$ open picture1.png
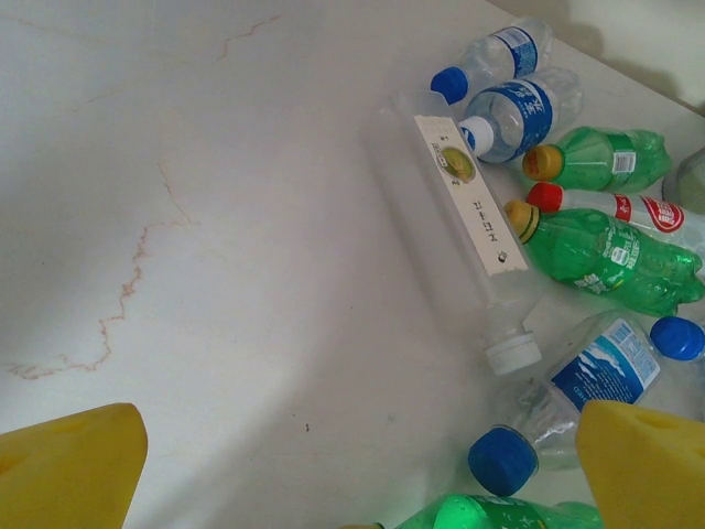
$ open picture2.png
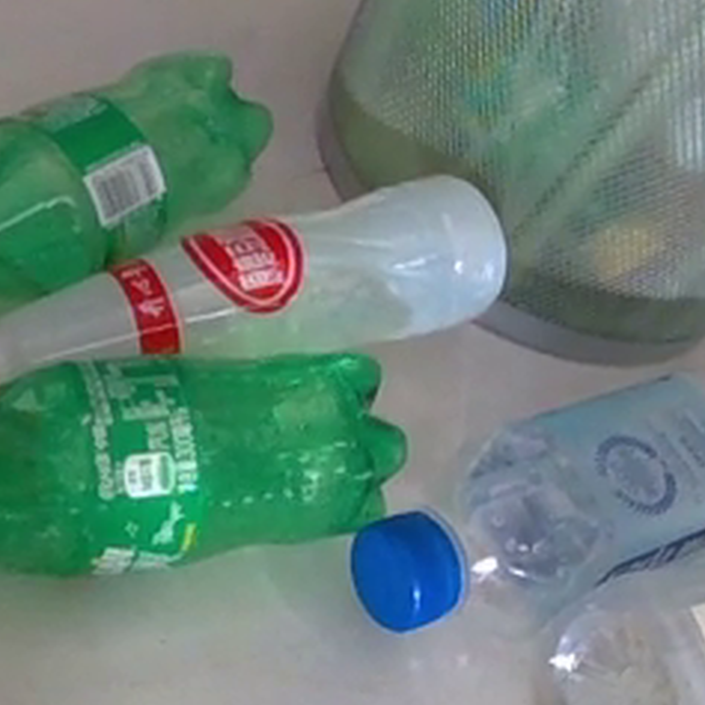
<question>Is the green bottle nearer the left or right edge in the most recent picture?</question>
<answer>Left.</answer>
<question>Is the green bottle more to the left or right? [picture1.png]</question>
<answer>Right.</answer>
